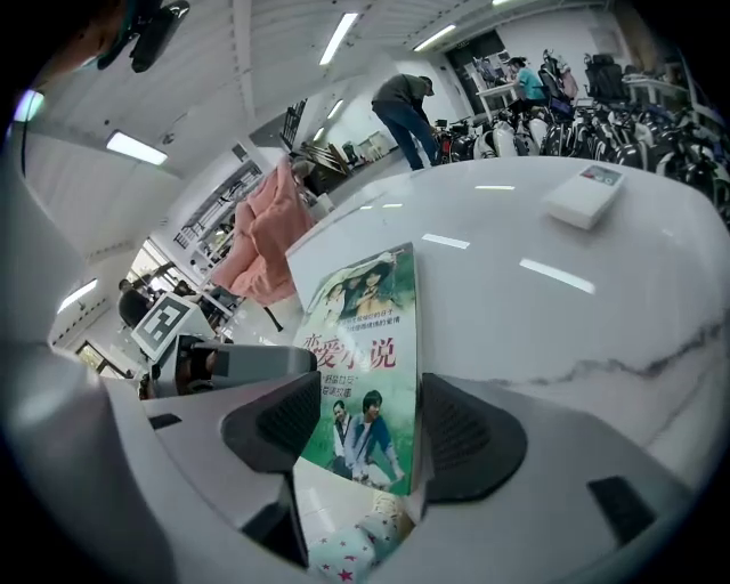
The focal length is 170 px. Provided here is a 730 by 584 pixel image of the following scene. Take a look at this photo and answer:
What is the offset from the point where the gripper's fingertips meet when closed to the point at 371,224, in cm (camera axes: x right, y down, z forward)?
(1.5, -19.0, 23.3)

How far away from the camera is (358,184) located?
3863 mm

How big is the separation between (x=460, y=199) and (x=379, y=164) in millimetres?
4914

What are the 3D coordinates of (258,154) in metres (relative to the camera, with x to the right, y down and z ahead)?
(-2.175, -2.723, 2.553)

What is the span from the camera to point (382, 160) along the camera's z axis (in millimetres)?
3949

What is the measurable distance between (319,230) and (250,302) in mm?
2498

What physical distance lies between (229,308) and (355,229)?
3.540 metres

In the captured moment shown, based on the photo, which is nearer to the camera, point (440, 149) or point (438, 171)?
point (438, 171)

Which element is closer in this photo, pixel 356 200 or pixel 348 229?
pixel 348 229

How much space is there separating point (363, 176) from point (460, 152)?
3767 mm

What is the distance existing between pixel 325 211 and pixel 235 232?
99.52 inches

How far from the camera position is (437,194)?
0.889ft

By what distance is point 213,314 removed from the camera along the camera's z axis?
8.353ft

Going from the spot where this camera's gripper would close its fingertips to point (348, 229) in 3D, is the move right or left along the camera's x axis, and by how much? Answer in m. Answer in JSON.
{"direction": "left", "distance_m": 0.039}

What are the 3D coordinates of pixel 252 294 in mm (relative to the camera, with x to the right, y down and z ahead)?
(-625, 21, 838)

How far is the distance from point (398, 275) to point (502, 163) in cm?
33.6

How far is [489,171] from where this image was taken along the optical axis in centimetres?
23.1

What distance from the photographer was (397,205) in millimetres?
331

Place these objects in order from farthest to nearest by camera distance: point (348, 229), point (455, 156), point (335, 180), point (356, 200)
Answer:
point (335, 180)
point (455, 156)
point (356, 200)
point (348, 229)

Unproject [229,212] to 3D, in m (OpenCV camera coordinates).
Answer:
(-2.732, -1.555, 2.710)

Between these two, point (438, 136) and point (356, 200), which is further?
point (438, 136)

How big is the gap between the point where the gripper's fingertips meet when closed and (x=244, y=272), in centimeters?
112.4

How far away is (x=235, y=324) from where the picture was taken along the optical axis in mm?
2170

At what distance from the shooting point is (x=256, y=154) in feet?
8.296

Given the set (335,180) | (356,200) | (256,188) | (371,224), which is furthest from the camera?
(335,180)

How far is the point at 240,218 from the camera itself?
3.331 ft
